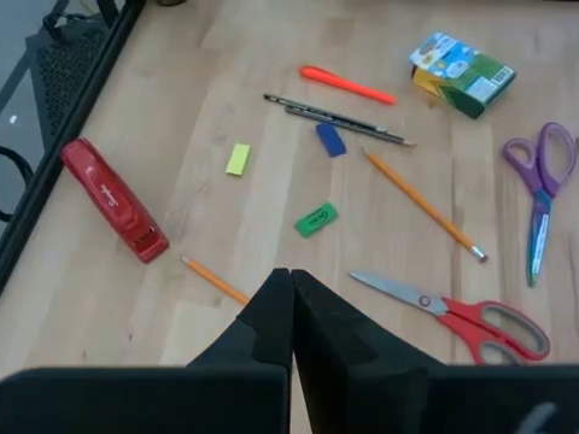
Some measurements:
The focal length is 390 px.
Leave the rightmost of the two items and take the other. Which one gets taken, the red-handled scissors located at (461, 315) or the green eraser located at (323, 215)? The green eraser
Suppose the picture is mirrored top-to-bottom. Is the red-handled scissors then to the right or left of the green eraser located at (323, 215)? Right
